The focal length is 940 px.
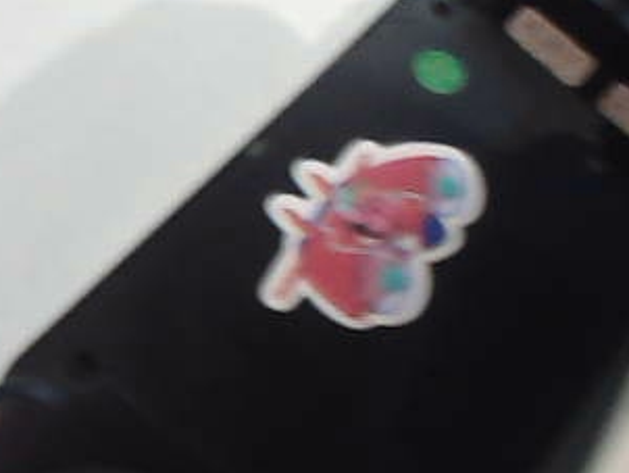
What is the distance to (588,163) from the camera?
0.625 feet

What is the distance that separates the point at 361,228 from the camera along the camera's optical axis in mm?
173

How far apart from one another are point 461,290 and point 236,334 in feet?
0.140

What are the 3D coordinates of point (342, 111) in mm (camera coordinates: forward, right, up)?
(183, 5, 24)

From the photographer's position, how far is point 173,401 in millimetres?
150

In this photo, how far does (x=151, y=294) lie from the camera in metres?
0.158

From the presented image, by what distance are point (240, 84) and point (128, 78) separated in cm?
2.4

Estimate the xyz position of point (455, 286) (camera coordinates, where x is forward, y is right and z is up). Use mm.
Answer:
(172, 26, -9)

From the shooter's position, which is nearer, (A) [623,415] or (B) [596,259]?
(B) [596,259]

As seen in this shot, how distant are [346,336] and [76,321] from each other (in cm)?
4.4

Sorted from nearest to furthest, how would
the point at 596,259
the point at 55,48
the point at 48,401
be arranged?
the point at 48,401 → the point at 596,259 → the point at 55,48

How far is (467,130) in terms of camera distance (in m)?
0.187

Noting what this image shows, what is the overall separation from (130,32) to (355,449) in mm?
106

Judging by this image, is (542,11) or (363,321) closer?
(363,321)

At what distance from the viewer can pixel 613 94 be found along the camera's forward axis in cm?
19.9

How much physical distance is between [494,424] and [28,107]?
0.111 m

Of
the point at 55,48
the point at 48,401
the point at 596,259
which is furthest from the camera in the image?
the point at 55,48

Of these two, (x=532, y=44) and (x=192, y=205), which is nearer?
(x=192, y=205)

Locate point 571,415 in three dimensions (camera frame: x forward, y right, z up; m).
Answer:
(0.166, 0.047, -0.032)

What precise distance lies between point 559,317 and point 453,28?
0.213ft

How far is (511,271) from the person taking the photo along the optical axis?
0.176m

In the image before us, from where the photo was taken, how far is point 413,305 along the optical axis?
168mm

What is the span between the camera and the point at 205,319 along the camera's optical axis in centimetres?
15.8
